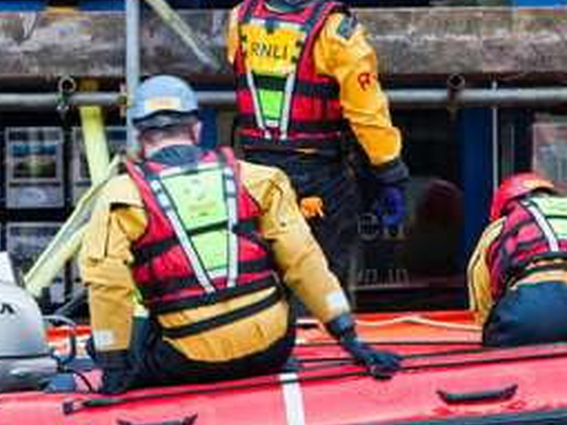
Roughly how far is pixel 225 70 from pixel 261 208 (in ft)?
12.7

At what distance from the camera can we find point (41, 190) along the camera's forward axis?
23.3m

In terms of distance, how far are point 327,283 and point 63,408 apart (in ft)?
3.39

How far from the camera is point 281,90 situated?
1872cm

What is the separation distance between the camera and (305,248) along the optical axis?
16.0 m

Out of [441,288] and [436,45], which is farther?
[441,288]

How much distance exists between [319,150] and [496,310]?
1827mm

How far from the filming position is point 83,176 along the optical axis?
2339 cm

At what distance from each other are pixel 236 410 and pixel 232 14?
363 centimetres

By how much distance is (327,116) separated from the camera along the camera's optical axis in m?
18.8

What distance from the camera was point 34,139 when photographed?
920 inches

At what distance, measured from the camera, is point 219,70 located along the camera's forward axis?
19.6 metres

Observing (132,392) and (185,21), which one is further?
(185,21)

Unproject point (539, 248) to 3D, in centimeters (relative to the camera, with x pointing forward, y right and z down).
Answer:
(1717, 97, 13)

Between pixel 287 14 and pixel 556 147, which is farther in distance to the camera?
pixel 556 147

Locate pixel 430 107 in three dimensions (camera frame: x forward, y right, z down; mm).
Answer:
(21039, 683, -487)

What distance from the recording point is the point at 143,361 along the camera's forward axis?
16365 millimetres

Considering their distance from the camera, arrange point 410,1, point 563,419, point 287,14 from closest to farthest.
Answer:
point 563,419 → point 287,14 → point 410,1

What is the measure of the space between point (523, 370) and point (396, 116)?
7.12m

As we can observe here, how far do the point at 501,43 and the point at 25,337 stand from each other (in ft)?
10.1

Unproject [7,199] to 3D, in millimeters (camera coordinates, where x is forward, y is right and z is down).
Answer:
(23300, -1424, -69)

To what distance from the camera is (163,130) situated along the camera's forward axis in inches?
633

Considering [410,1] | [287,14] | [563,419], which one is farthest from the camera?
[410,1]
